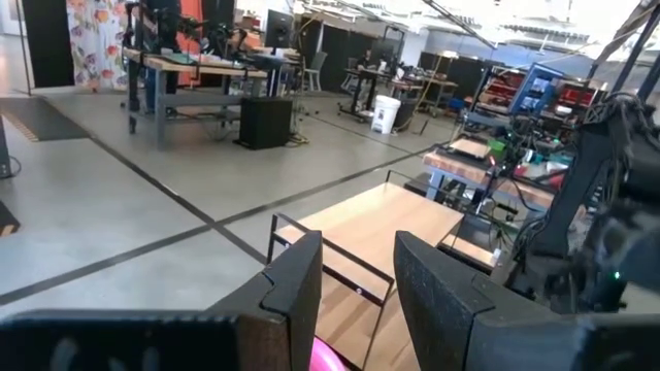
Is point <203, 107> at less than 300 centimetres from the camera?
No.
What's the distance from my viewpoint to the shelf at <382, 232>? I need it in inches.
23.2 inches.
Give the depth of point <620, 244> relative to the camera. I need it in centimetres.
36.8 centimetres.
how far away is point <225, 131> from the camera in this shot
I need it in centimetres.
442.6 centimetres.
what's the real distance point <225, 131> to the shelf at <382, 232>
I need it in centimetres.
420.6 centimetres.
